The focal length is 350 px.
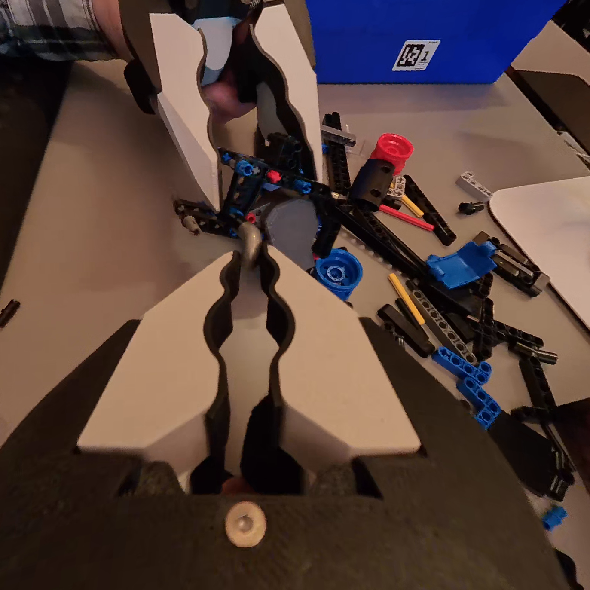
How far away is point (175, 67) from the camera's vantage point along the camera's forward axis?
0.165 metres

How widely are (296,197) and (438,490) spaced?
0.150 metres

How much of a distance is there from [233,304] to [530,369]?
0.607 feet

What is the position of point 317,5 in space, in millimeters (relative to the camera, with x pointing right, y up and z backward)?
(16, 247, -292)

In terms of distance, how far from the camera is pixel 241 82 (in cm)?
21.5

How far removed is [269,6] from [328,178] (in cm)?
12.8

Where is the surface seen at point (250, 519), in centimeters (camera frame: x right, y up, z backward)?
(-0.7, -3.4, -5.3)

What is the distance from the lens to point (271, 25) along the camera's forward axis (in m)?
0.186

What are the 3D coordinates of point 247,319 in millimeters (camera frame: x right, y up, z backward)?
(-31, -15, -211)

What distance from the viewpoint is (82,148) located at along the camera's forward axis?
248 mm

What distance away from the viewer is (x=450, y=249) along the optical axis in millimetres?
283

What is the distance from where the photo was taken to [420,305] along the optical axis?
0.782 ft

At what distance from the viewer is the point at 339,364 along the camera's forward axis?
0.273 ft

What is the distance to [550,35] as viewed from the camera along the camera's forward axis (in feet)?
1.856

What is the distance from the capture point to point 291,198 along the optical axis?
183mm
